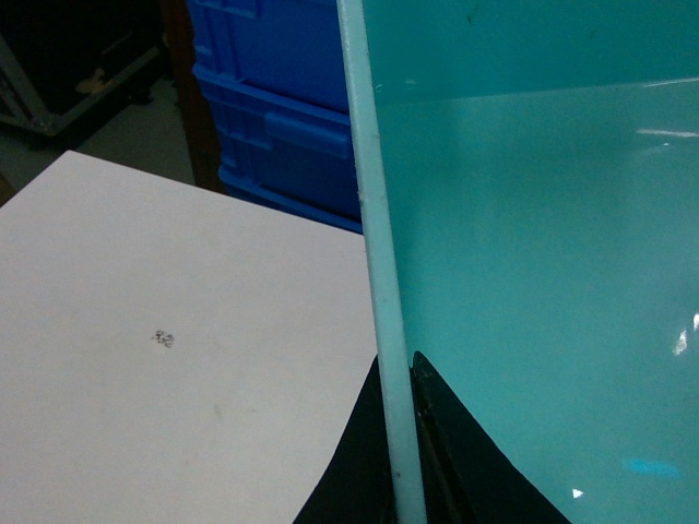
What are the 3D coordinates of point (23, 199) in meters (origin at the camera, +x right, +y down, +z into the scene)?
(-0.370, -0.081, 0.484)

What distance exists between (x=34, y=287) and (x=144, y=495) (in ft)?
0.768

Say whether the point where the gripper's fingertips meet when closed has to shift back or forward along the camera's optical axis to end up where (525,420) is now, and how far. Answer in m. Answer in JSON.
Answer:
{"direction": "forward", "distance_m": 0.056}

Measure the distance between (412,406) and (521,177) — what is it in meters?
0.128

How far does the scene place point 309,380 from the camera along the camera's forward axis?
14.91 inches

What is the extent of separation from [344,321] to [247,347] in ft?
0.297

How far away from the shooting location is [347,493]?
0.203ft

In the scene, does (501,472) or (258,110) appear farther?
(258,110)

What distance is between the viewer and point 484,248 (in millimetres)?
166

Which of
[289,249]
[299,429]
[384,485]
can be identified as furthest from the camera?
[289,249]

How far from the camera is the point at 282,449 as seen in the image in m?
0.344

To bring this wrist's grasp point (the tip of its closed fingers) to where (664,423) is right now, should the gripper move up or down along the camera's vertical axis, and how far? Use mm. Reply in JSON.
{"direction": "down", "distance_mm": 31}

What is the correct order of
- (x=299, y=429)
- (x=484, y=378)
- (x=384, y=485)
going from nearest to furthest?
(x=384, y=485), (x=484, y=378), (x=299, y=429)

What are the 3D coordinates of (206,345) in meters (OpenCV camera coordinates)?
(-0.136, 0.065, 0.394)

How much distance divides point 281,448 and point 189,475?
0.229ft

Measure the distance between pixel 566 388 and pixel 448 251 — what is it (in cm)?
6.5

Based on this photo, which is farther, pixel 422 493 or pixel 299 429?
pixel 299 429

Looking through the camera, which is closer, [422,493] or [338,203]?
[422,493]

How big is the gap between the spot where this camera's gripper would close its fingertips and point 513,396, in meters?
0.076

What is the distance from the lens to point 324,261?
0.452 m

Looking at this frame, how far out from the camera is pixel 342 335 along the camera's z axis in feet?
1.331

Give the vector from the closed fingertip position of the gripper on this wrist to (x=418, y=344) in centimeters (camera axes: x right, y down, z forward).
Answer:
(1.2, 0.3, 5.6)

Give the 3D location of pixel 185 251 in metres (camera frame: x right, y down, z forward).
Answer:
(-0.179, -0.022, 0.454)

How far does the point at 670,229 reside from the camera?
6.75 inches

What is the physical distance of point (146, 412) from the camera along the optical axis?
0.357 m

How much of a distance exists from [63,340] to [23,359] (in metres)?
0.033

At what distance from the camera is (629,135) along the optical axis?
0.583ft
